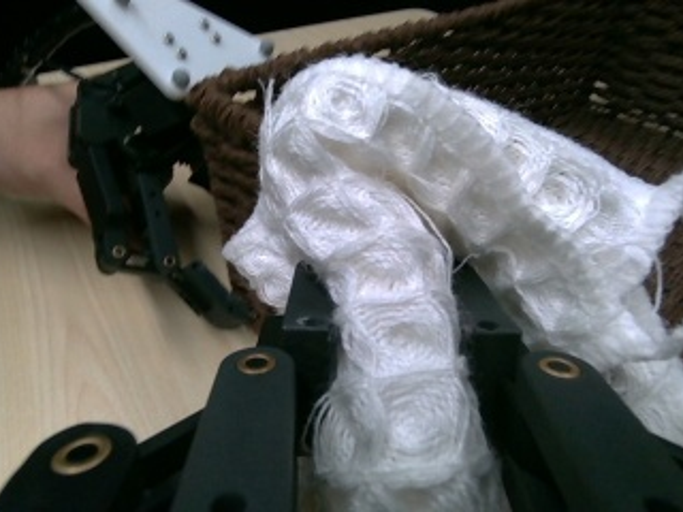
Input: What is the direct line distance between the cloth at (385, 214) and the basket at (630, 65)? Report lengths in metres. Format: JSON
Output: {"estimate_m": 0.415}
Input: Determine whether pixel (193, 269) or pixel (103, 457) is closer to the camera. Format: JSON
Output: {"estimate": "pixel (103, 457)"}
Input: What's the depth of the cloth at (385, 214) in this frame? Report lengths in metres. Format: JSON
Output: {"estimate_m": 0.084}
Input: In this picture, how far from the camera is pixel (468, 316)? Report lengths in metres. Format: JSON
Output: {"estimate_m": 0.078}
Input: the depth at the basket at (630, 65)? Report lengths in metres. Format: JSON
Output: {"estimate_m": 0.391}
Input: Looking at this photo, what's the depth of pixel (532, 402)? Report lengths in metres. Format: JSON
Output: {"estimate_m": 0.063}
